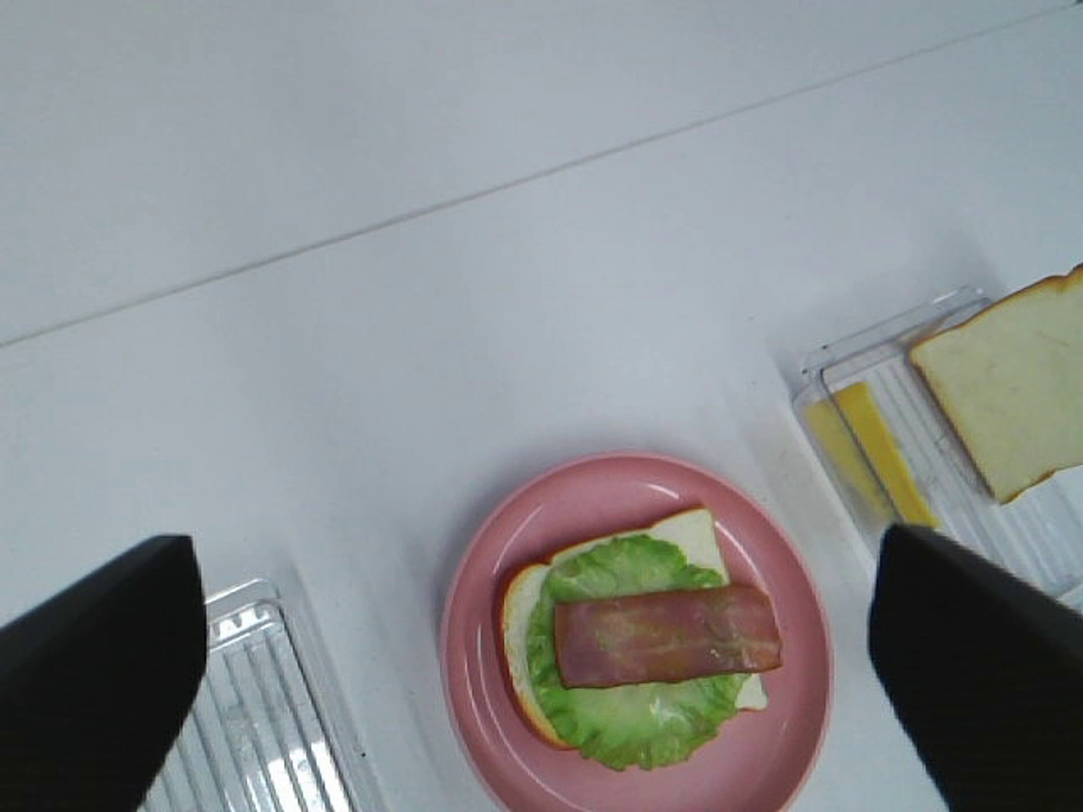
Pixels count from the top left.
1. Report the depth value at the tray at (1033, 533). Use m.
Roughly 0.530 m.
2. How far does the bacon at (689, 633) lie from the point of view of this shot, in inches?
Roughly 17.4 in.
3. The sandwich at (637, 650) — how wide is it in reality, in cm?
Roughly 14.9 cm.
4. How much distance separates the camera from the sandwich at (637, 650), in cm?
Roughly 43.5 cm.
